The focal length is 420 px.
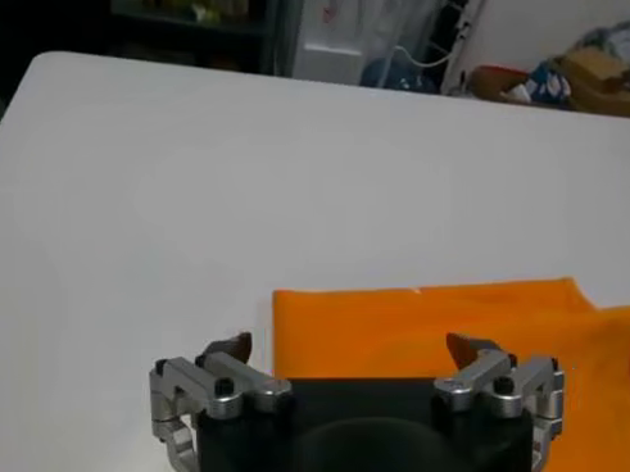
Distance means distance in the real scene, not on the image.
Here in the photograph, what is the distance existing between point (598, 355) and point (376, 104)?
1.276ft

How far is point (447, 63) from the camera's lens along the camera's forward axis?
5.974 feet

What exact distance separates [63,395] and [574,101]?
2.524m

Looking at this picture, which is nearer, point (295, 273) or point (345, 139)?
point (295, 273)

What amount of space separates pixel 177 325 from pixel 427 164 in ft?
1.083

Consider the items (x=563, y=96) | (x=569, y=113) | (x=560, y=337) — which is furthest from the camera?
(x=563, y=96)

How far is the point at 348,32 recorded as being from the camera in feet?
5.180

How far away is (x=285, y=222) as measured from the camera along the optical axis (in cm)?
36.1

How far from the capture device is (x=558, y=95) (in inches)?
81.62

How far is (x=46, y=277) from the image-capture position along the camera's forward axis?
277mm

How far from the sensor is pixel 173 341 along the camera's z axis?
0.264m

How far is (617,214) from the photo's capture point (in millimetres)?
493

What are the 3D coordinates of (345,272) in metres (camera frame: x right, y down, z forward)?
(0.025, 0.029, 0.335)

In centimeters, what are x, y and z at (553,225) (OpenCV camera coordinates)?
(25.9, -1.2, 44.7)

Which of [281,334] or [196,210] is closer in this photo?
[281,334]

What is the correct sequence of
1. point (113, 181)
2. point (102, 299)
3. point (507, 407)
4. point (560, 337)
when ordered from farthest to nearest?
point (113, 181)
point (560, 337)
point (102, 299)
point (507, 407)

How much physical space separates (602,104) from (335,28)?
4.740 feet

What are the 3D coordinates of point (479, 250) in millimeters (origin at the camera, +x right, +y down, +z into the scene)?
(154, 14, 390)

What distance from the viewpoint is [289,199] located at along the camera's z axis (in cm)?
38.4

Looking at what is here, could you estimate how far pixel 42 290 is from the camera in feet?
0.885

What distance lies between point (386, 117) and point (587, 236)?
0.271 metres

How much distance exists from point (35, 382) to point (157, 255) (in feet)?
0.355

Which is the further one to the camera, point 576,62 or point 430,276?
point 576,62
